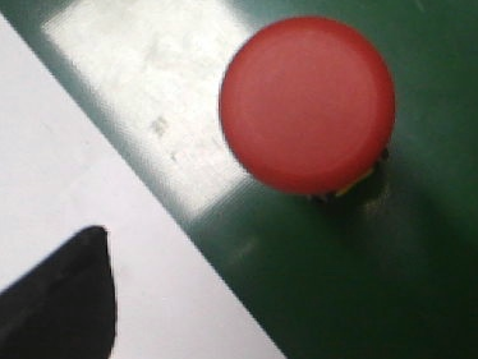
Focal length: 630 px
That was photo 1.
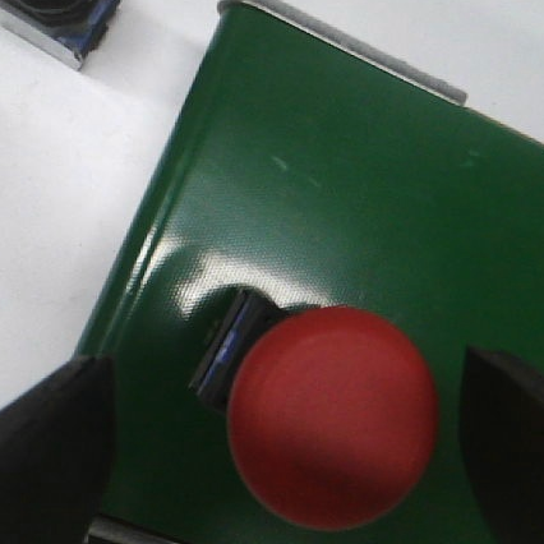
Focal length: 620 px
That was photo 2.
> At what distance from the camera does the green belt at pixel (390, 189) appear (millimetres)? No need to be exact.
192 mm.
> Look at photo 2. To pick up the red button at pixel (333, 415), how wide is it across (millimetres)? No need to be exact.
41 mm.
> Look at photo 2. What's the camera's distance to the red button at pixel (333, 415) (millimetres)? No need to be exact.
117 mm.
